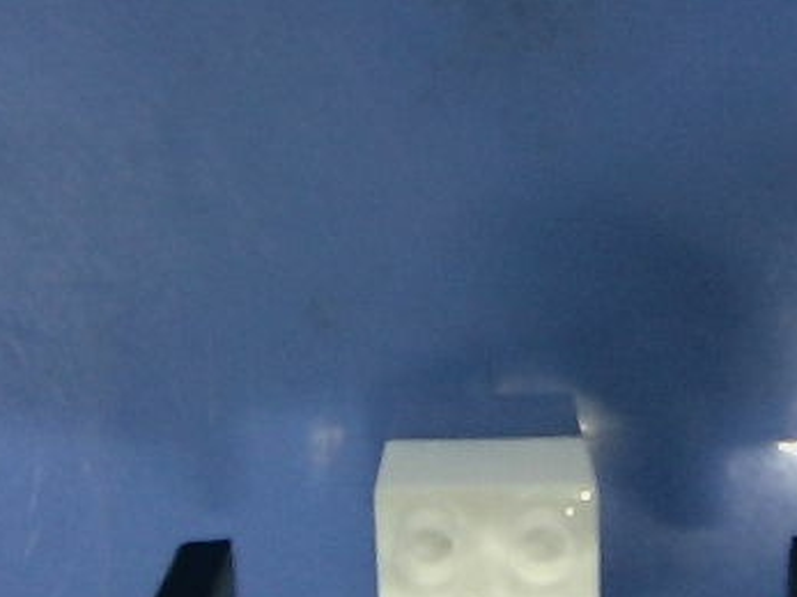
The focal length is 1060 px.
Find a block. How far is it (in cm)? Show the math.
Location: (483, 520)
Opposite edges: (378, 567), (598, 564)
Apparent size = √((598 − 378)² + (567 − 564)²) = 220 px
True size ≈ 3.3 cm
Distance from the camera = focal length × true size ÷ apparent size = 1060 × 3.3 ÷ 220 = 15.9 cm
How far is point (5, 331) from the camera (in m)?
0.179
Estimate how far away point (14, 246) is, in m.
0.177
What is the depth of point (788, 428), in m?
0.177
